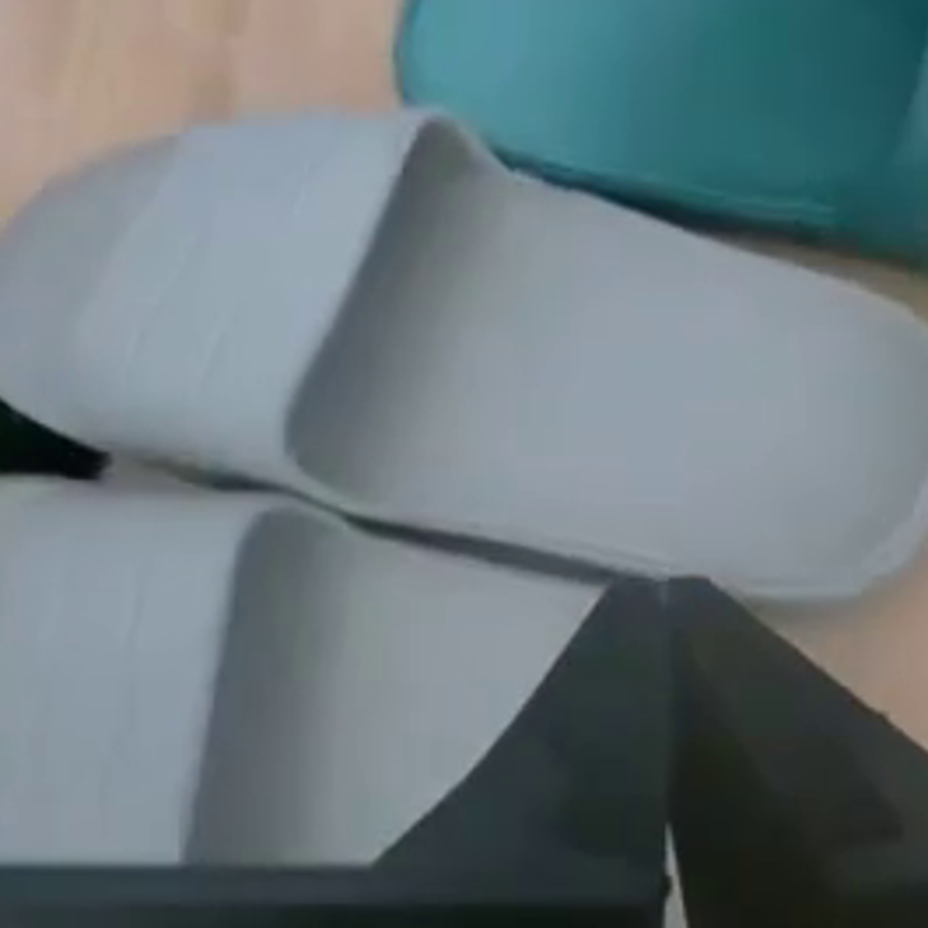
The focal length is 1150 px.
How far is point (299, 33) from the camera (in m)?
0.530
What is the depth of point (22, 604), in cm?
25.7
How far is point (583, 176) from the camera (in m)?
0.285
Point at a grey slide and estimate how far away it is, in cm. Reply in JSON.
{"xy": [302, 306], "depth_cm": 24.5}
